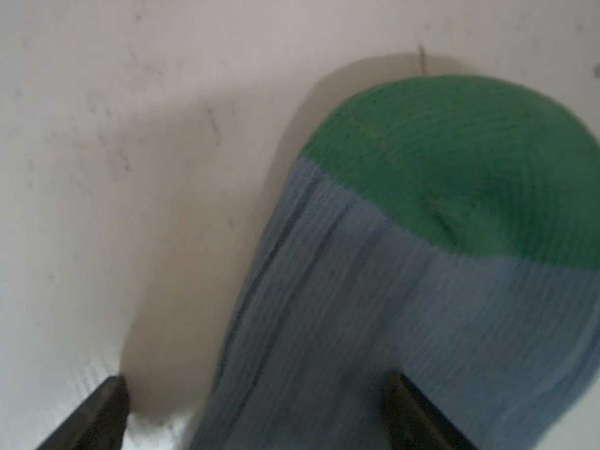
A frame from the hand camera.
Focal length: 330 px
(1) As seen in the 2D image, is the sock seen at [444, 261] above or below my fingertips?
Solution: above
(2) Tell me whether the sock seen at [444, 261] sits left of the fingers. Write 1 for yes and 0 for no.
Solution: 0
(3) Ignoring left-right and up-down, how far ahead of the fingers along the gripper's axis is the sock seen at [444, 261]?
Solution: 0.012m
